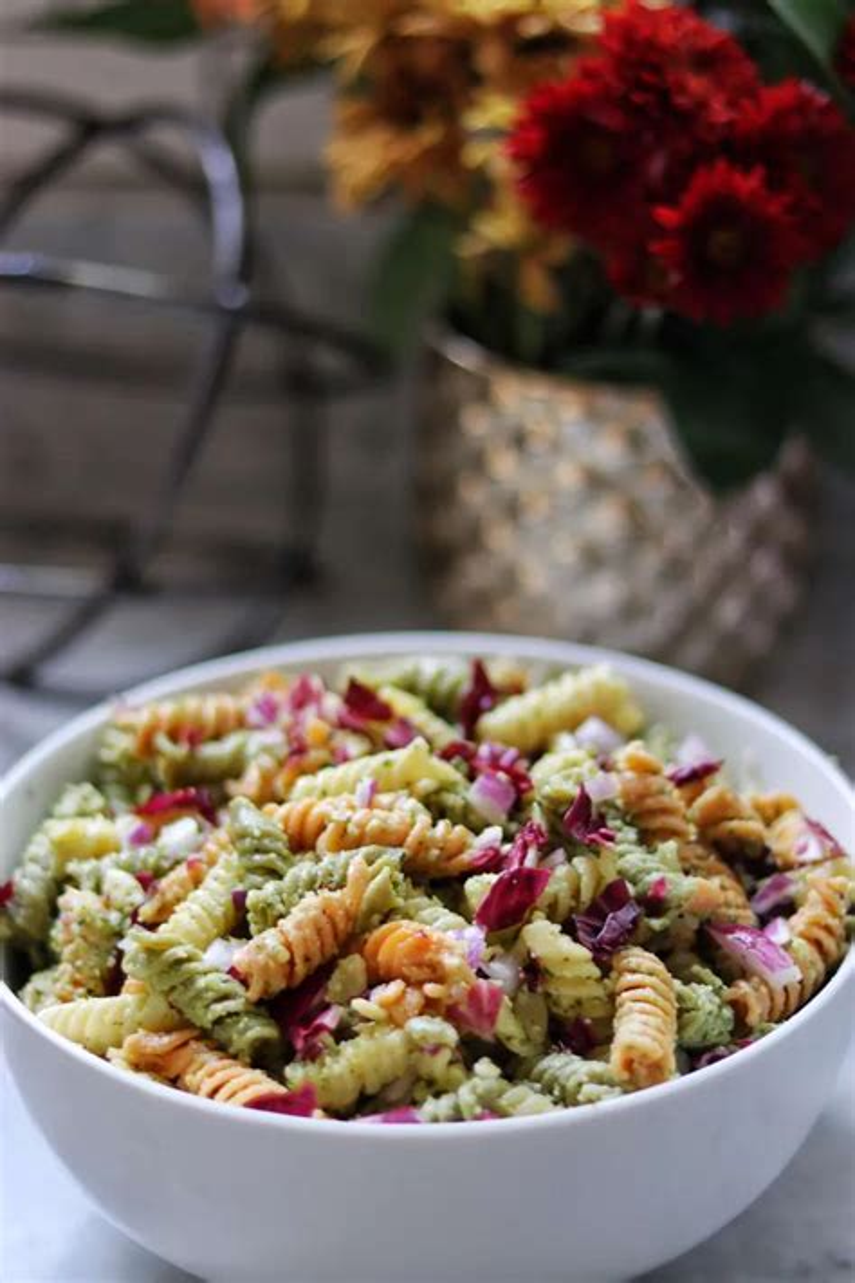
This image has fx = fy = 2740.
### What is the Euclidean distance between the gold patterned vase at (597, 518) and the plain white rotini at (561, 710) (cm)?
18.8

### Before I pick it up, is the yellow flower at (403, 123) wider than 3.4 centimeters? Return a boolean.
true

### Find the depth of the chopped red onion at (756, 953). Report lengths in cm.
68.7

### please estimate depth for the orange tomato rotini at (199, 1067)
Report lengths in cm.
66.2

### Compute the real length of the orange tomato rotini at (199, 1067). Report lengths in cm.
4.1

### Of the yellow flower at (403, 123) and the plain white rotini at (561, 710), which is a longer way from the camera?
yellow flower

